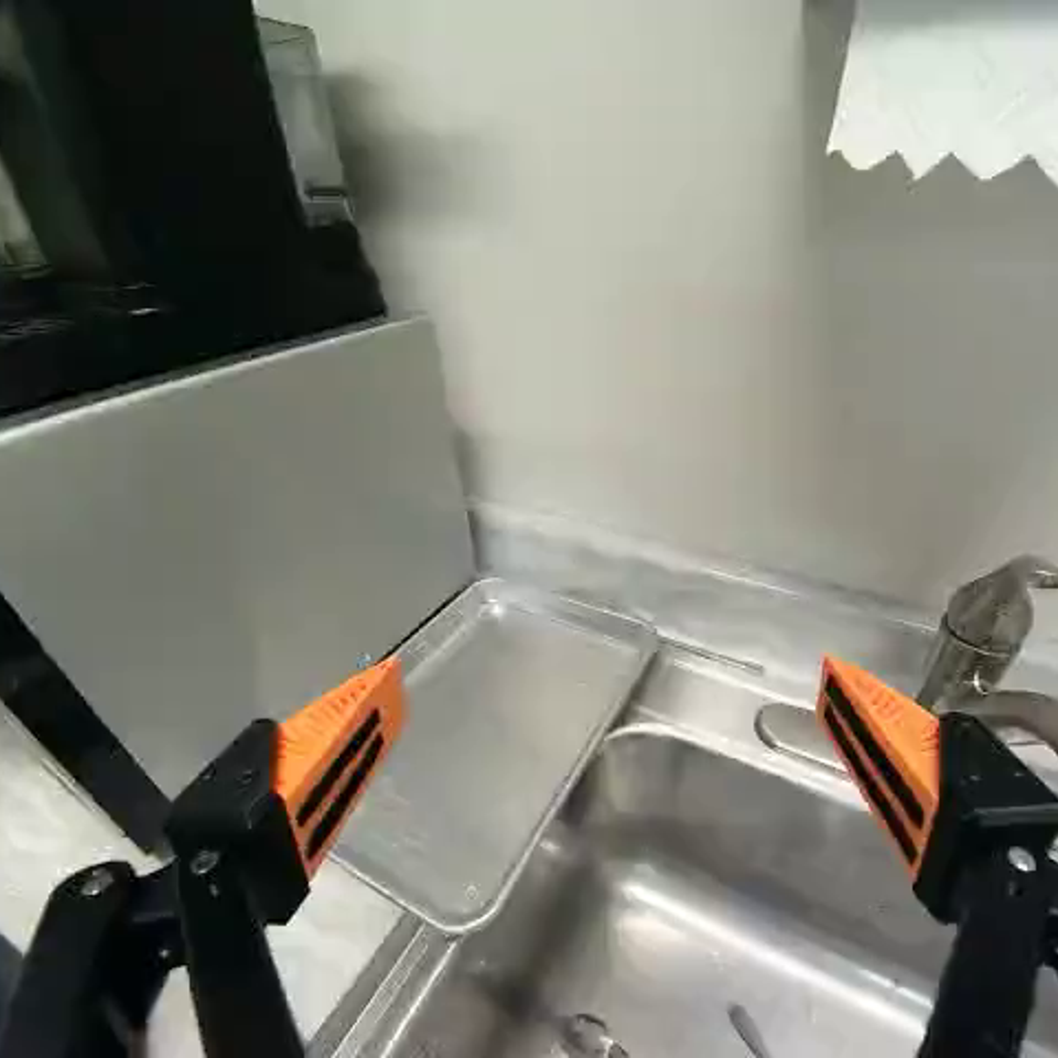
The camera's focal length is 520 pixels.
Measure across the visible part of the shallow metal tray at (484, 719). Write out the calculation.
Actual span ≈ 30.8 cm
Endpoints: (381, 888), (560, 598)
Span in pixels = √((560 - 381)² + (888 - 598)²) = 341 px
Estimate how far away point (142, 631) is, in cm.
31.2
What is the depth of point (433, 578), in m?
0.549
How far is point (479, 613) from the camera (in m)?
0.597
